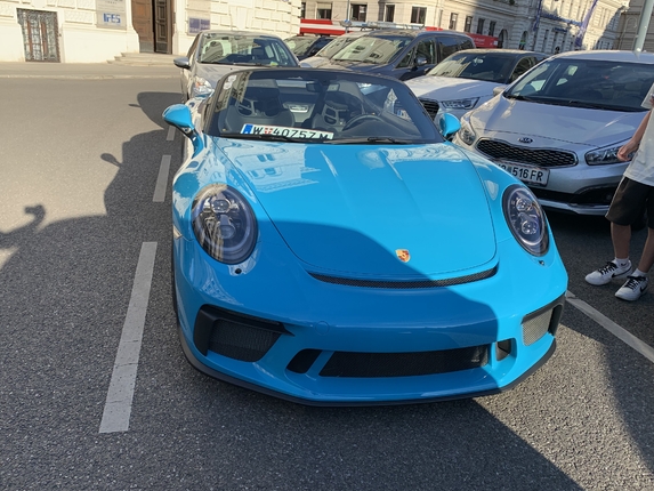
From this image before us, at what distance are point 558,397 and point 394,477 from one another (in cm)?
99

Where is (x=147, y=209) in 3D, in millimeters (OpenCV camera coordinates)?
(-1560, -313, 4863)

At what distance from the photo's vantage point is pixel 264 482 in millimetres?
2004

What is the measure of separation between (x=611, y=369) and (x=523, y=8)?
65.7 metres

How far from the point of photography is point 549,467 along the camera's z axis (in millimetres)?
2148

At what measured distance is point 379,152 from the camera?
3.30m

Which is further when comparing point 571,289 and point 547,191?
point 547,191

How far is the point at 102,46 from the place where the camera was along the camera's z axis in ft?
67.8

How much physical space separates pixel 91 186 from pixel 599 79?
5333 mm

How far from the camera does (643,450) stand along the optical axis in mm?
2272

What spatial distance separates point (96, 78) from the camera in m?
15.5

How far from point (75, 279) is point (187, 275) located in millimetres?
1524

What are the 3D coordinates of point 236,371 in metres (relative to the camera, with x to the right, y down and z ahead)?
(-0.36, 0.50, 2.23)

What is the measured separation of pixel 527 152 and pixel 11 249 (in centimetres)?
412

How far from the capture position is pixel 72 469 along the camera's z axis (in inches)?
78.5

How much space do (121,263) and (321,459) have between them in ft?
7.32

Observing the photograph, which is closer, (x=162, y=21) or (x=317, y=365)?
(x=317, y=365)

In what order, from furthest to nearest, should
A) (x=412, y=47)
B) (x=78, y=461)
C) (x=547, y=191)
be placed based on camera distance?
(x=412, y=47)
(x=547, y=191)
(x=78, y=461)

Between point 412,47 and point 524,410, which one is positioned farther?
point 412,47

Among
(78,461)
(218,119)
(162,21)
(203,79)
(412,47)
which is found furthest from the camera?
(162,21)

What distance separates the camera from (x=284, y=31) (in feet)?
94.8

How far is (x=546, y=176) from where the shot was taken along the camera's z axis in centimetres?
468

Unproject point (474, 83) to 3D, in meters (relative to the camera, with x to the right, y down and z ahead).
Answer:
(2.16, -2.37, 8.17)
